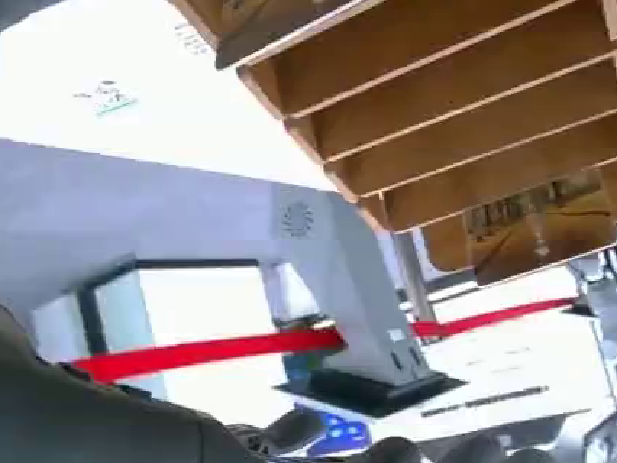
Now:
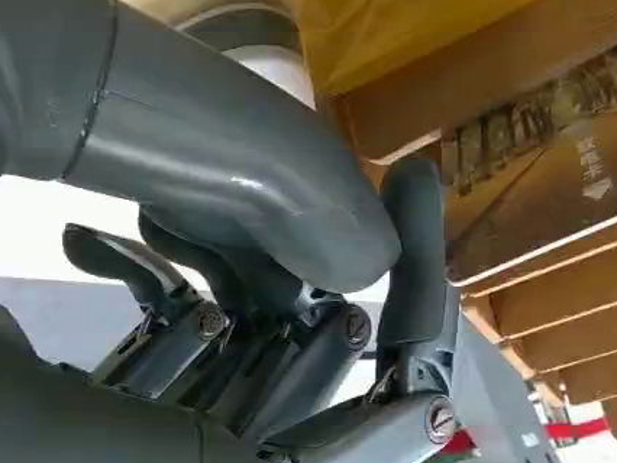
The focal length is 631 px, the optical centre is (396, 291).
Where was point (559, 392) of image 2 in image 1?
[380, 220]
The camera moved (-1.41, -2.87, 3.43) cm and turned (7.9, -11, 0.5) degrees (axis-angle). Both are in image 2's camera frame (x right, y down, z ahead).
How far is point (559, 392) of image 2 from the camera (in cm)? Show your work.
Match in image 1: (380, 220)
Lens distortion: small
Without the rotation = (380, 220) rotated by (-7.9, 11, -0.5) degrees = (502, 307)
Parallax in y = 307 − 392 = -85 px
Pixels from centre = 307 − 291 = 16 px
Depth = (focal length × move down − pixels from centre × move ahead) ÷ parallax = (631 × (-2.87) − 16 × 3.43) ÷ (-85) = (-1810.97 − 54.88) ÷ (-85) = -1865.85 ÷ (-85) = 22.0 cm
